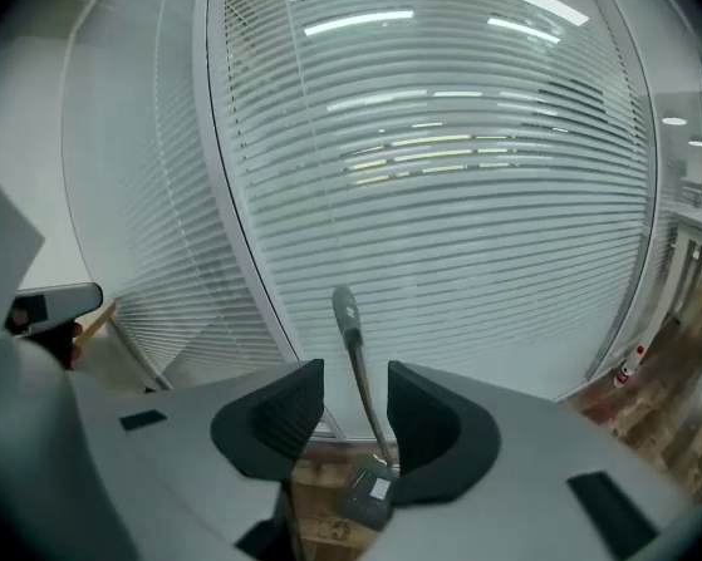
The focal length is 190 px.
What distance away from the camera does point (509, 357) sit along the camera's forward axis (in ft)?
1.066

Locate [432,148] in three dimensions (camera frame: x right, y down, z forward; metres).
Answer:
(0.103, -0.168, 0.199)

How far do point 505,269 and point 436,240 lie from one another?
0.137 meters

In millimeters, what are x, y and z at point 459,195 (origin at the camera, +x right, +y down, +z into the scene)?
(146, -115, 221)

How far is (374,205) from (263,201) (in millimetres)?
157

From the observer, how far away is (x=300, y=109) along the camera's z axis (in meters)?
0.188

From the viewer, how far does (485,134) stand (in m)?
0.179

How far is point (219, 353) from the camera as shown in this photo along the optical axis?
406 millimetres

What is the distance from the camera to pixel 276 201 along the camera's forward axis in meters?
0.243

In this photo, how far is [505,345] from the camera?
0.313 metres

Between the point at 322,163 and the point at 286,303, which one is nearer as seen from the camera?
the point at 322,163

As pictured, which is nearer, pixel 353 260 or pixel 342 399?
pixel 353 260

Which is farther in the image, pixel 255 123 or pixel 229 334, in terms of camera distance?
pixel 229 334

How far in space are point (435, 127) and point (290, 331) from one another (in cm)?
39.6

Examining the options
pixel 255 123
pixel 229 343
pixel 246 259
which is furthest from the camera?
pixel 229 343

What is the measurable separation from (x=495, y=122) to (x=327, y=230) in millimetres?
282

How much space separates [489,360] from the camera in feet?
1.089

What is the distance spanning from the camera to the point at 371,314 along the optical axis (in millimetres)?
309

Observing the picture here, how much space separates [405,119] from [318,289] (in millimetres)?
267

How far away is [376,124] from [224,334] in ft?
1.565

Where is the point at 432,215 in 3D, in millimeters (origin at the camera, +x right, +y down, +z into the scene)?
(111, -89, 237)

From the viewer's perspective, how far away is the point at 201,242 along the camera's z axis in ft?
0.914

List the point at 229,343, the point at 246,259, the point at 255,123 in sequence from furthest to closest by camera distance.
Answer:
the point at 229,343 → the point at 246,259 → the point at 255,123
